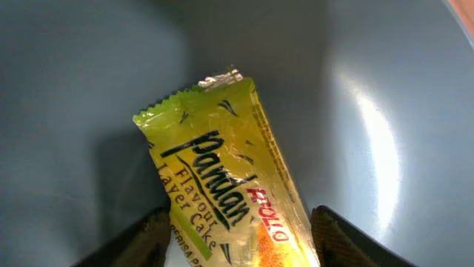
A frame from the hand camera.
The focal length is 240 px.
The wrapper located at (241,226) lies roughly 0.3 inches from the fingertips.
